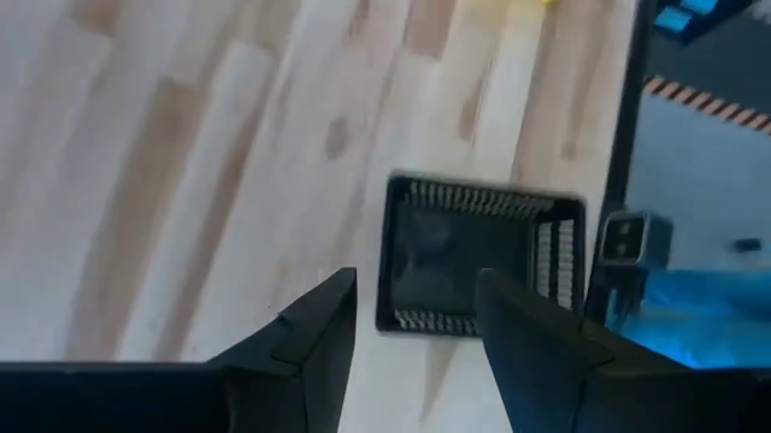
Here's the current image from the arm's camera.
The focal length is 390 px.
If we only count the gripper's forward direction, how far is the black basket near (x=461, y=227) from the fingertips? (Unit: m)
0.222 metres.
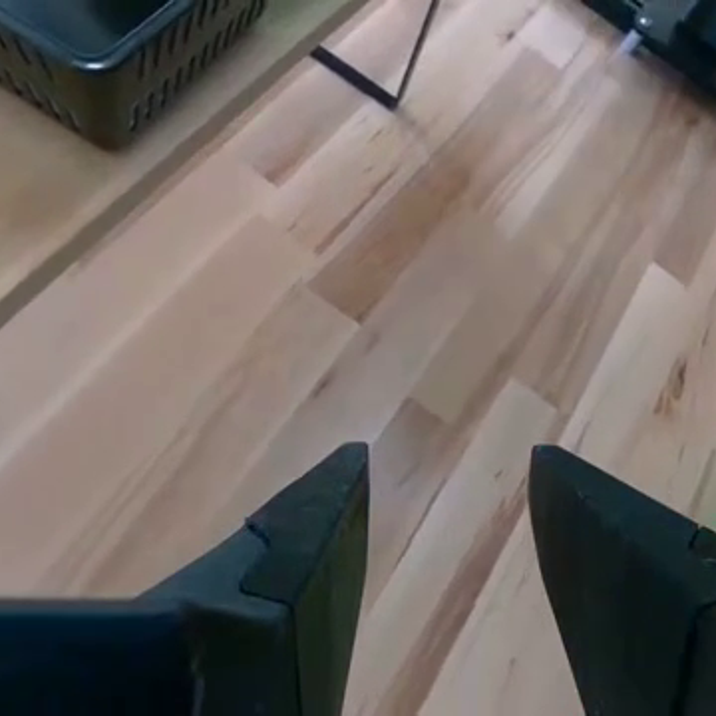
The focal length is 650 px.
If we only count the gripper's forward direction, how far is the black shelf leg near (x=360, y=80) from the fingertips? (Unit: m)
0.391 metres.
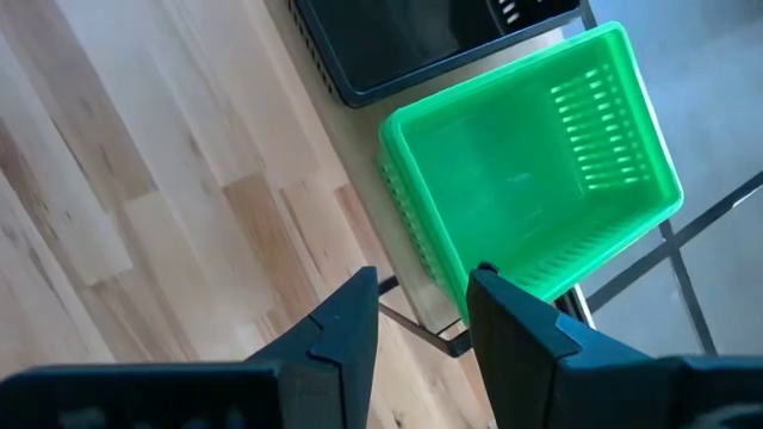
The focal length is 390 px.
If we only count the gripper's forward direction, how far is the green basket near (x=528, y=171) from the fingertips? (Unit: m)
0.150 metres.
